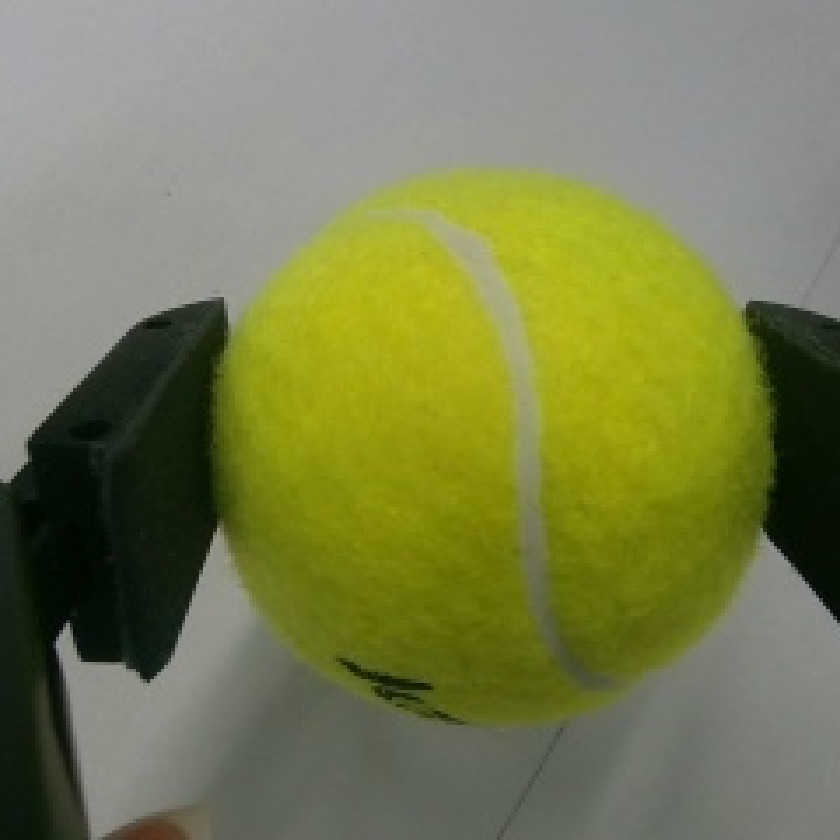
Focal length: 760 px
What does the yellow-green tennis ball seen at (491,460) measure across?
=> 0.066 m
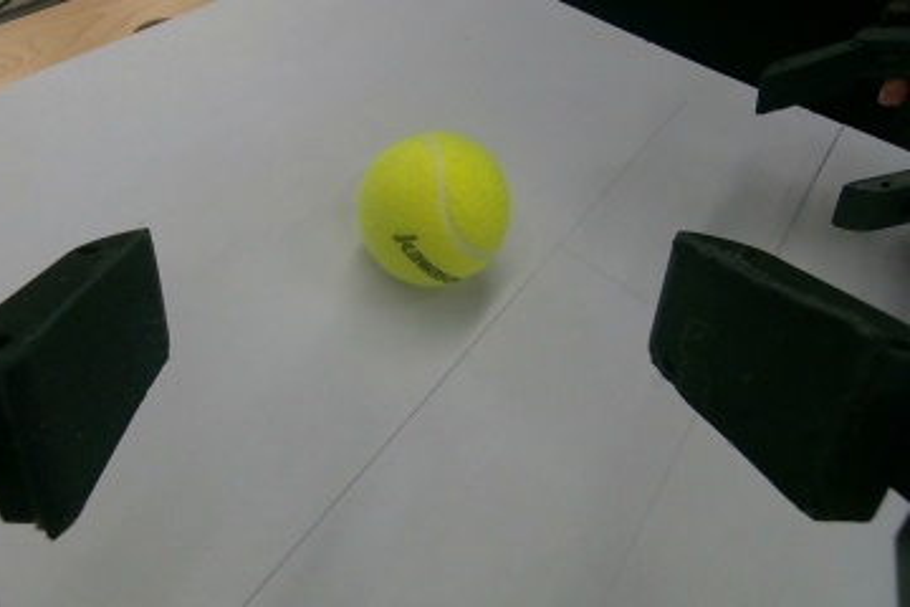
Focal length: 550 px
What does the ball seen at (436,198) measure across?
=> 0.061 m
